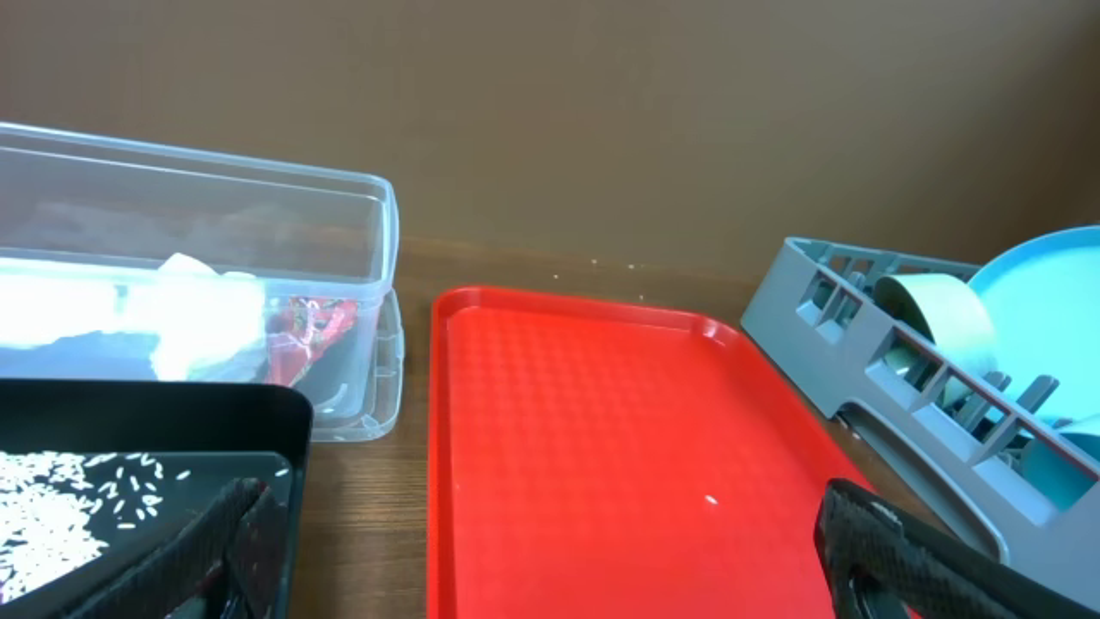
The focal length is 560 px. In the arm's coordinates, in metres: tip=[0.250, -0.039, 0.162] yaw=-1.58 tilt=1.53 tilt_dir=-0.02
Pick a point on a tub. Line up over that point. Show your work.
Tub: pixel (344, 189)
Spot straight below the gripper: below the image
Offset right in the image ~ -0.141 m
Offset up in the image ~ 0.343 m
Image right, in the arm's axes = (cos(yaw), sin(yaw)) = (cos(-1.58), sin(-1.58)) = (-0.009, -1.000)
Image up, in the arm's axes = (-sin(yaw), cos(yaw)) = (1.000, -0.009)
Move = offset right * image right + offset up * image up = -0.141 * (-0.009, -1.000) + 0.343 * (1.000, -0.009) = (0.344, 0.138) m
Target = tip + move = (0.250, -0.039) + (0.344, 0.138) = (0.594, 0.099) m
Length of the move = sqrt(0.344**2 + 0.138**2) = 0.371 m
Lined up already (within 0.02 m)? 0.371 >= 0.02, so no
